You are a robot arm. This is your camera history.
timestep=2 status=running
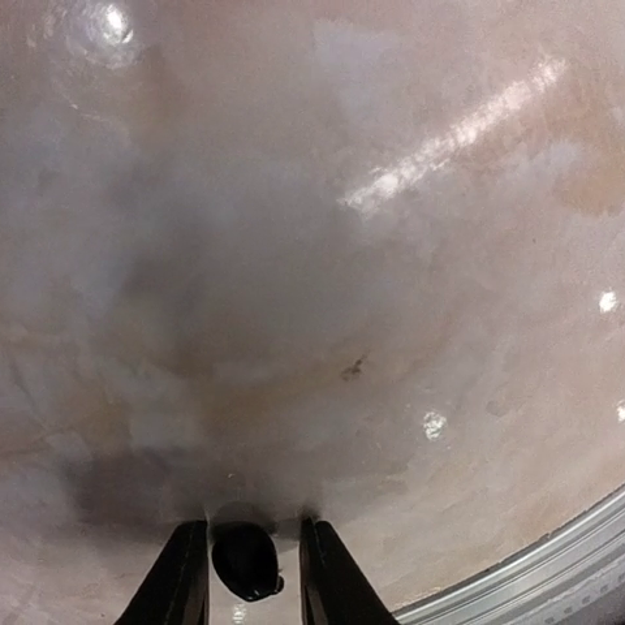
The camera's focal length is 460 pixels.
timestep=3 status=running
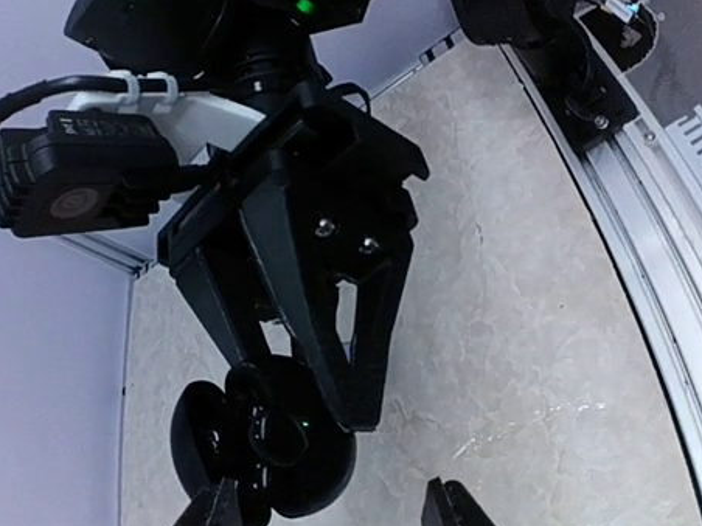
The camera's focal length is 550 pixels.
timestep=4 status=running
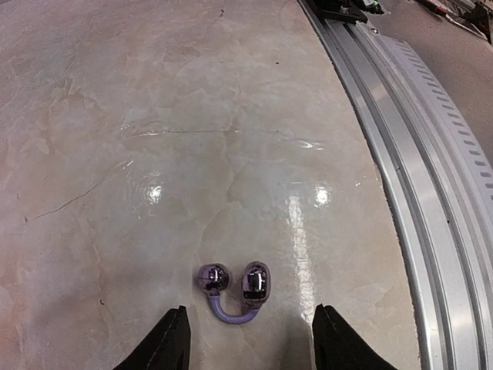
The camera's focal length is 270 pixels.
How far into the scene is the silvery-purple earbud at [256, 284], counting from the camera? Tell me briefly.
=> About 9.8 cm from the camera.
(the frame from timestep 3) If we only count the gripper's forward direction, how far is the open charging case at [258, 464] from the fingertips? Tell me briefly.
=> Close to 3.8 cm.
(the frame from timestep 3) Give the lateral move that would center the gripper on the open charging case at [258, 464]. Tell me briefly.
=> That's 1.9 cm to the left.
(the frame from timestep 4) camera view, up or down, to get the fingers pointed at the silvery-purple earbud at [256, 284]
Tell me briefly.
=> In the picture, up.
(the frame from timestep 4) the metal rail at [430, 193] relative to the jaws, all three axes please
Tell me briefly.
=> Approximately 11.7 cm to the right, 1.8 cm up and 6.7 cm forward.
